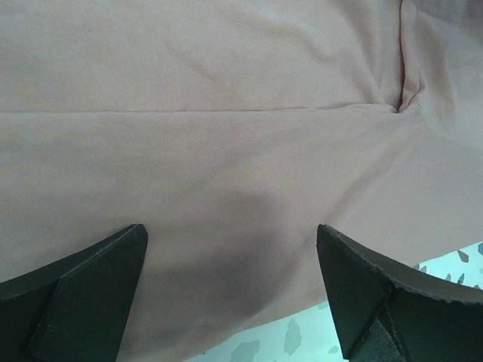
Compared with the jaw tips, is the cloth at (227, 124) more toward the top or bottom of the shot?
Top.
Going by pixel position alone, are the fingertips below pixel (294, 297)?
No.
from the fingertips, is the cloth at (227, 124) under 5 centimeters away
No.
